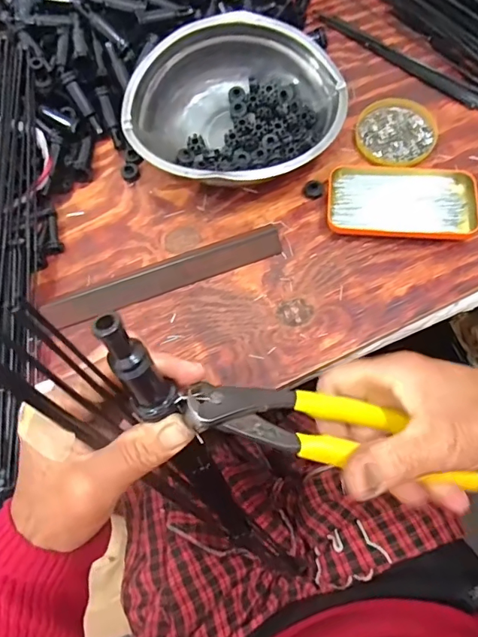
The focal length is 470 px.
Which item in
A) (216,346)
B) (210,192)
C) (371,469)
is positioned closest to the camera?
(371,469)

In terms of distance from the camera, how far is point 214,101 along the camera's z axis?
535mm

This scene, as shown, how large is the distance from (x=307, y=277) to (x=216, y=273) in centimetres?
9.0

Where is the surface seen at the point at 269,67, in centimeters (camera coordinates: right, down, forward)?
(3.4, -28.2, 52.7)

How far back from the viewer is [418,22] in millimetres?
572

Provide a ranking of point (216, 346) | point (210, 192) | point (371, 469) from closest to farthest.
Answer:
point (371, 469) < point (216, 346) < point (210, 192)

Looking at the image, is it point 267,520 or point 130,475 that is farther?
point 267,520

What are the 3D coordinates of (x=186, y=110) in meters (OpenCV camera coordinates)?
(-0.059, -0.235, 0.530)

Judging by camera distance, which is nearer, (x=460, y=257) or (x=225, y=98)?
(x=460, y=257)

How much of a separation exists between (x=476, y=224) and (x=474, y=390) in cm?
27.2

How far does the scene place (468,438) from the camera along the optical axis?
230 millimetres

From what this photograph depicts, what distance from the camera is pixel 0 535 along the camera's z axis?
0.24m

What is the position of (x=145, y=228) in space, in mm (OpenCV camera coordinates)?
(-98, -94, 494)

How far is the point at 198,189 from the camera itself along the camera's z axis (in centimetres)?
50.9

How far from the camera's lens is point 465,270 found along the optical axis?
1.497ft

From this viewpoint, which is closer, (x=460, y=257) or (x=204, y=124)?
(x=460, y=257)

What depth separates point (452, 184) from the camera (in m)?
0.48

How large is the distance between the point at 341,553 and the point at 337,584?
0.098ft

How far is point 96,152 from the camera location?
20.94 inches

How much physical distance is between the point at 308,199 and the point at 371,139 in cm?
10.2

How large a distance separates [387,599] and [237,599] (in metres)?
0.15

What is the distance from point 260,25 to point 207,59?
0.07 metres

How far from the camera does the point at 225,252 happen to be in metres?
0.46
